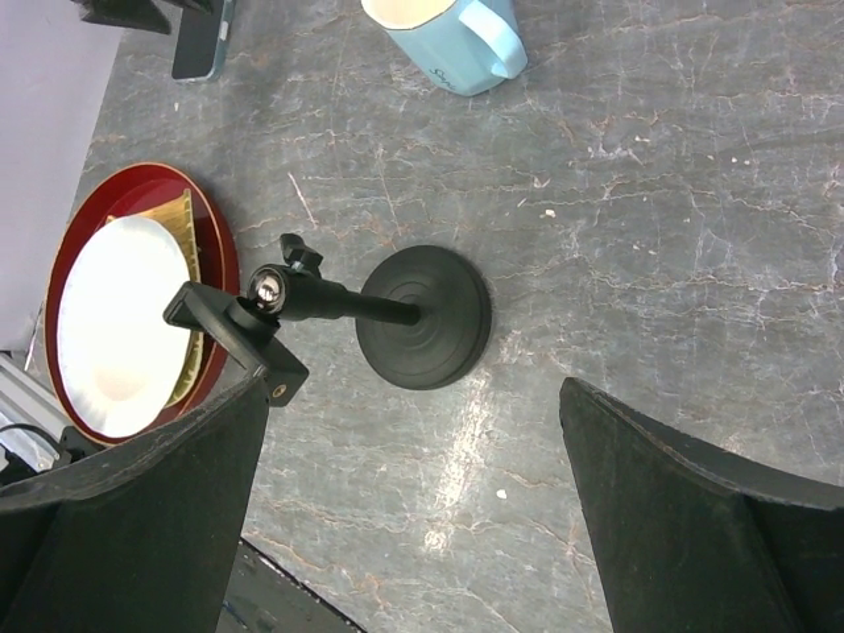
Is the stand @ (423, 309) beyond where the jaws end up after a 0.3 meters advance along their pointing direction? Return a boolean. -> false
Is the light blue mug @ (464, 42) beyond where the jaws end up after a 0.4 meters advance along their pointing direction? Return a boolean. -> false
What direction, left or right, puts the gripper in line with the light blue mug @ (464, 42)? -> right
